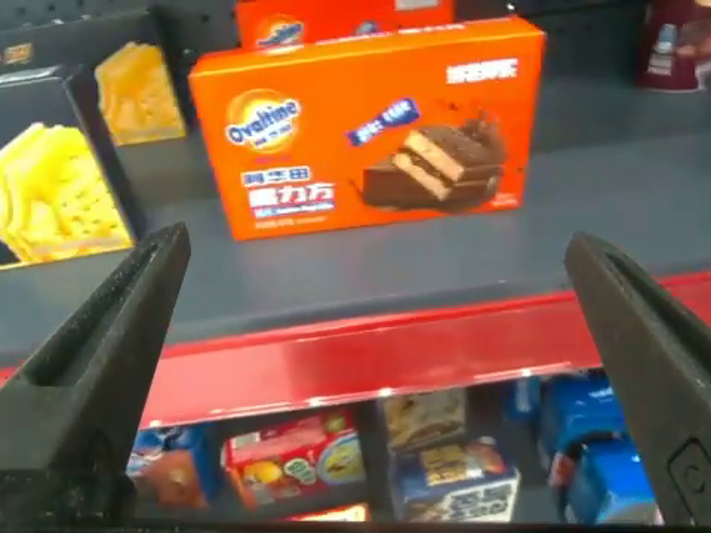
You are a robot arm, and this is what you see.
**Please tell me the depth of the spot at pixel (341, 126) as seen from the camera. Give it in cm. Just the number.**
24.9

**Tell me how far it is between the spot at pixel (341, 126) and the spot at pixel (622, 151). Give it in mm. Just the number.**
216

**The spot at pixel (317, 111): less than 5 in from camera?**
No.

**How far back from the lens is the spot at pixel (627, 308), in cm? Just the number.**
9.7

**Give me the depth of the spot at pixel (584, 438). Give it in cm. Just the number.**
48.2

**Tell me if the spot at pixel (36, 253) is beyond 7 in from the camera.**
Yes.

